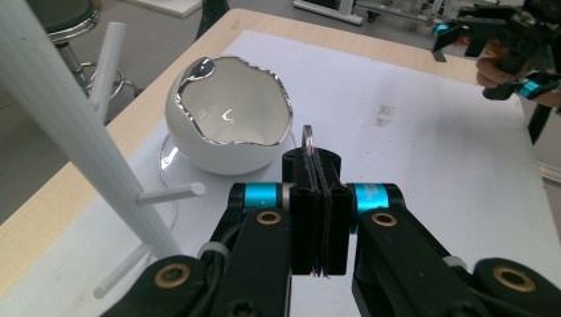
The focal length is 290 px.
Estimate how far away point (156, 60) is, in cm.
152.3
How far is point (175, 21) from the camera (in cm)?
179.7
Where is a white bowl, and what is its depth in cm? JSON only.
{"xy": [228, 108], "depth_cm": 34.7}
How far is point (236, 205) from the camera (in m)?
0.088
